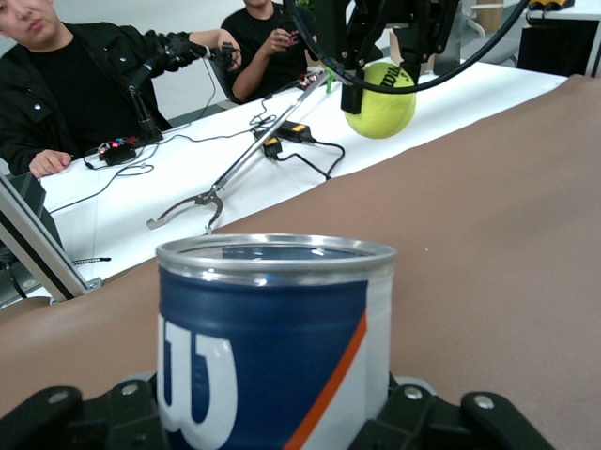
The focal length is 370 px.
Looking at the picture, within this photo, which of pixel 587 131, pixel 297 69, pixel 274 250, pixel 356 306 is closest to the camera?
pixel 356 306

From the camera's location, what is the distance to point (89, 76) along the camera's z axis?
1264 millimetres

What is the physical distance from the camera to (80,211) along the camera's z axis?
0.833 m

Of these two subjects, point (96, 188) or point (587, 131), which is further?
point (96, 188)

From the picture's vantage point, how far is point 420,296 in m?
0.457

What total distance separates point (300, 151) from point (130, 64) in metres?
0.847

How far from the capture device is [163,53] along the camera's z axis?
120.2 cm

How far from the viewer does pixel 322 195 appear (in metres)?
0.680

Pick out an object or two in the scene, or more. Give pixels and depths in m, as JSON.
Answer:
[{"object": "blue-and-white can", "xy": [272, 348], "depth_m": 0.085}, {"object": "held ball", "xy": [381, 97], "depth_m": 0.332}, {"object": "white table", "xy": [188, 178], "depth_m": 0.860}]

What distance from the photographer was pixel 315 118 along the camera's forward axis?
1.007 m

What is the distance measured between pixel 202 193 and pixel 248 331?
0.695m

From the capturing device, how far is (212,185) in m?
0.809

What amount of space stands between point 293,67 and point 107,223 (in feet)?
4.075

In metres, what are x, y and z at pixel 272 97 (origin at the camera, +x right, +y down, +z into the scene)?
(-0.103, -0.445, 1.231)

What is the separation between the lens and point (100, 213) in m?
0.805

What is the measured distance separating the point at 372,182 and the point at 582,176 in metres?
0.337

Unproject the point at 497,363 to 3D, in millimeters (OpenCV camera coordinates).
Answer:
(199, 138, 370)

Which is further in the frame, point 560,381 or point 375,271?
point 560,381
